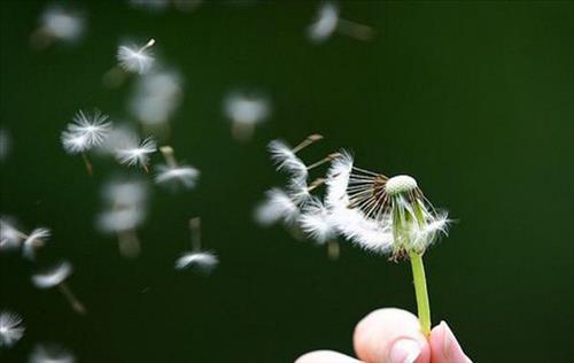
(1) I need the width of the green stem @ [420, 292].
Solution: 3 millimeters
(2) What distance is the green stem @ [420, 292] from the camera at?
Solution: 348 millimeters
